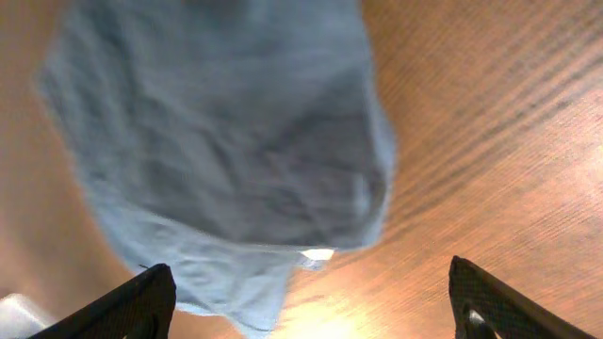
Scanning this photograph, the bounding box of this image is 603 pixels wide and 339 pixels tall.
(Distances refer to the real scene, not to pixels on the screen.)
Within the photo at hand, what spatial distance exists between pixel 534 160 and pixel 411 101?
0.06 meters

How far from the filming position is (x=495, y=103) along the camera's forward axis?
124 millimetres

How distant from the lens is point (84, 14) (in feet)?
0.54

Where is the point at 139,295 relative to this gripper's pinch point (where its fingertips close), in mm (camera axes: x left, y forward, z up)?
(39, -19, 3)

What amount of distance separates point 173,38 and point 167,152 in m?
0.07

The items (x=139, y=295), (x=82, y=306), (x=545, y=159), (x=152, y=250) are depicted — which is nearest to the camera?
(x=139, y=295)

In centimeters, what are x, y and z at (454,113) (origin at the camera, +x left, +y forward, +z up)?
(-6.7, 13.0, 2.4)

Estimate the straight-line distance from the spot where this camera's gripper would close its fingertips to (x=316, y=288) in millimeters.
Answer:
108

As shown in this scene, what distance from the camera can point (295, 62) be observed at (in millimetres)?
141

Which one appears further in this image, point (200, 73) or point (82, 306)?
point (82, 306)

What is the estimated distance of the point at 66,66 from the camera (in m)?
0.18

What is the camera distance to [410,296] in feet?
0.57

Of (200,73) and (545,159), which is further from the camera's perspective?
(200,73)

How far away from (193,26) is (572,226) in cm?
19.8

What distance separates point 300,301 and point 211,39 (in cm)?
16.7

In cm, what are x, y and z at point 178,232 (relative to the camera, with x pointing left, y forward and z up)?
(8.3, 21.0, -4.4)

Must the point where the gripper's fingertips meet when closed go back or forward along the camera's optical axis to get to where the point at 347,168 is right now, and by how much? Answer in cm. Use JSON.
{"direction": "forward", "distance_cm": 5.9}

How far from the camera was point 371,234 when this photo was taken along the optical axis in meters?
0.17

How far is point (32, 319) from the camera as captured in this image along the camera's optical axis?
0.32 meters

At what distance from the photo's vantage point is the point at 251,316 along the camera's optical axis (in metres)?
0.23

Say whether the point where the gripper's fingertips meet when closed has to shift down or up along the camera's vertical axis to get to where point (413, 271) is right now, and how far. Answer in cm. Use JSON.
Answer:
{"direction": "down", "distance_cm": 2.2}

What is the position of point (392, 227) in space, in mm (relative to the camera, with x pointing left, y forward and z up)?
(-49, 161, -31)

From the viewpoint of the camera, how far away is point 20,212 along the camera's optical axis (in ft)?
0.87

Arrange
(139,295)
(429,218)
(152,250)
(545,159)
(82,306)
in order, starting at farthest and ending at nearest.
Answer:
(82,306) → (152,250) → (429,218) → (545,159) → (139,295)

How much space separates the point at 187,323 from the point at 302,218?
0.16 m

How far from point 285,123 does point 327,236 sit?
0.225 ft
